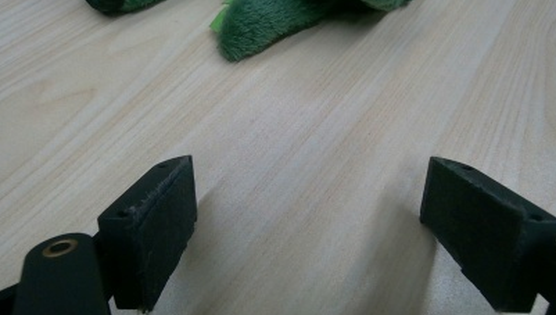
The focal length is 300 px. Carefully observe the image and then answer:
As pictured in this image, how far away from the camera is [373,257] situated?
97 mm

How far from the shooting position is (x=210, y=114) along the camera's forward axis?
0.409ft

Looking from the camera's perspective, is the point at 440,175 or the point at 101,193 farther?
the point at 101,193

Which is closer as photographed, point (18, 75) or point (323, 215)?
point (323, 215)

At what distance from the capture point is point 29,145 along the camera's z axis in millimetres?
118

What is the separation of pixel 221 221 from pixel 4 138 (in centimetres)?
9.5

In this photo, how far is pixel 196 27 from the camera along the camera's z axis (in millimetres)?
150

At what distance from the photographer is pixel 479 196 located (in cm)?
6.8

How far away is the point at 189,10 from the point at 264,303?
0.143m

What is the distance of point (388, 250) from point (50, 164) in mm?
126

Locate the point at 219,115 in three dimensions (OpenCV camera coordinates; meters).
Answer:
(-0.024, -0.017, 0.124)

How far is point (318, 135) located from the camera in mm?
119

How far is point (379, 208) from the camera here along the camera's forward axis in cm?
10.5

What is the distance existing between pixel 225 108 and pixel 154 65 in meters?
0.042

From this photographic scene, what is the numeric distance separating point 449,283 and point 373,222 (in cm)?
2.9

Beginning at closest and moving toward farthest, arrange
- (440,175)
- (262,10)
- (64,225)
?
(440,175)
(64,225)
(262,10)

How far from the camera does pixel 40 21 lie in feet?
0.501

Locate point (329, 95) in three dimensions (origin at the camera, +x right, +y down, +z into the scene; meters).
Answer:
(0.022, -0.027, 0.129)

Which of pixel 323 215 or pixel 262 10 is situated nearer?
pixel 323 215

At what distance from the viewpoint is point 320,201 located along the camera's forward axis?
0.106 metres

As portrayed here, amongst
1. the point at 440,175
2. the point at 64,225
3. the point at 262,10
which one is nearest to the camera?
the point at 440,175

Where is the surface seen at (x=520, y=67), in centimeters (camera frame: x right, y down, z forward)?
(11.2, -4.2, 13.5)

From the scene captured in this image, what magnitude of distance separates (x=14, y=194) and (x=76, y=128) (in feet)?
0.103
